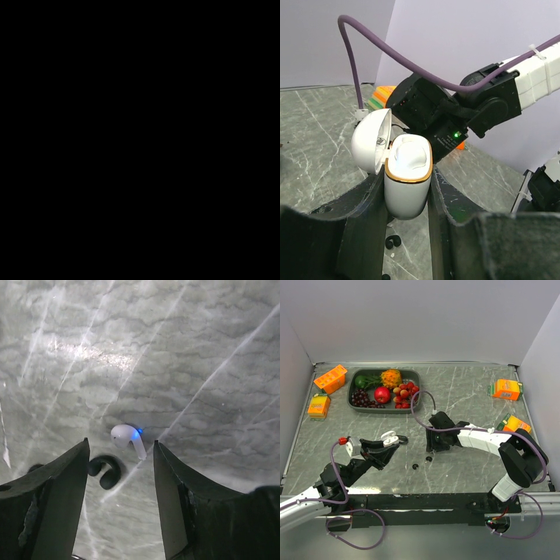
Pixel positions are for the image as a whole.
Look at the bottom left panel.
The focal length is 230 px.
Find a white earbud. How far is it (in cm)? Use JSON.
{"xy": [127, 437], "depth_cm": 15.8}
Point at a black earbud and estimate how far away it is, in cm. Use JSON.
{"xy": [103, 469], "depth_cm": 18.2}
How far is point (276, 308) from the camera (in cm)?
10.4
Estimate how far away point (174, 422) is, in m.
0.146
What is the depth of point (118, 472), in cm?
17.2
